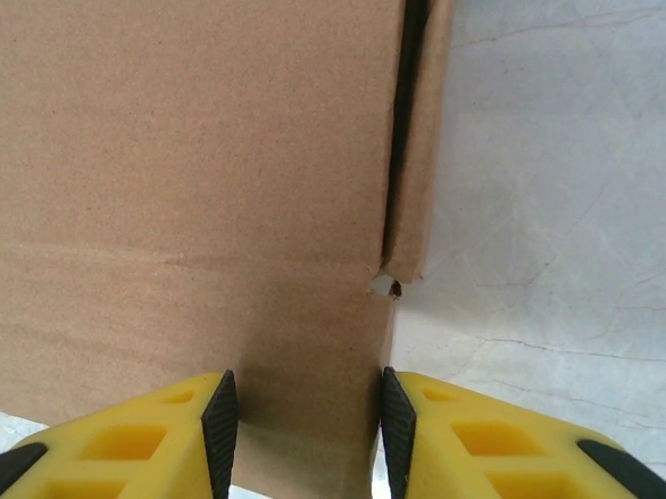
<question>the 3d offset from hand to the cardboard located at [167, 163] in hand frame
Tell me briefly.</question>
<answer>You'd move 4.0 centimetres to the left, 3.3 centimetres up and 5.4 centimetres forward.</answer>
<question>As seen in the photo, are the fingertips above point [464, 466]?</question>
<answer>Yes.</answer>
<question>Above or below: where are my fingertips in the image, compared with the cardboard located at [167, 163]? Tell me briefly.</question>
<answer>The fingertips appear below the cardboard located at [167, 163] in the image.</answer>
